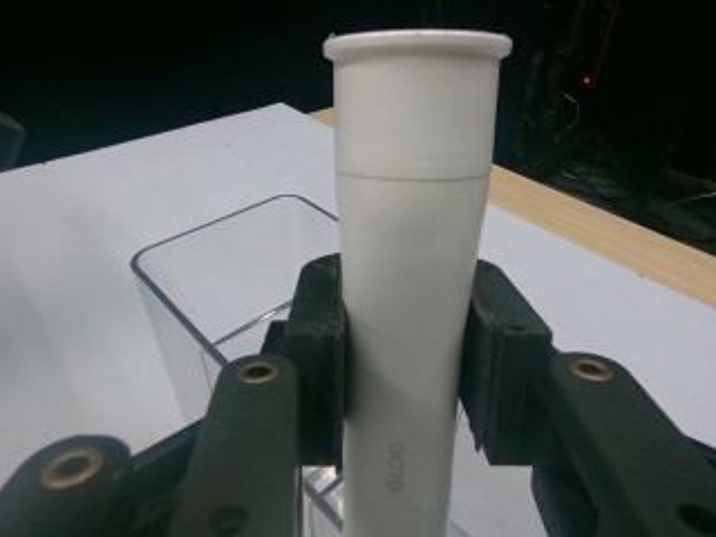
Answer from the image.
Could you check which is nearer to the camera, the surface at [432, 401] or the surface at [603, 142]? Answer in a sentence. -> In this photo, of the surface at [432, 401] and the surface at [603, 142], the one closer to the camera is the surface at [432, 401].
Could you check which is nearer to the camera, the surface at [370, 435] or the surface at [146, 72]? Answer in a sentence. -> In this photo, of the surface at [370, 435] and the surface at [146, 72], the one closer to the camera is the surface at [370, 435].
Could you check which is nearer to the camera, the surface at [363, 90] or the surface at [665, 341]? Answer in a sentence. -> In this photo, of the surface at [363, 90] and the surface at [665, 341], the one closer to the camera is the surface at [363, 90].
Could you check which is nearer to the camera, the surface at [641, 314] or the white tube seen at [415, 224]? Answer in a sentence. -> In this photo, of the surface at [641, 314] and the white tube seen at [415, 224], the one closer to the camera is the white tube seen at [415, 224].
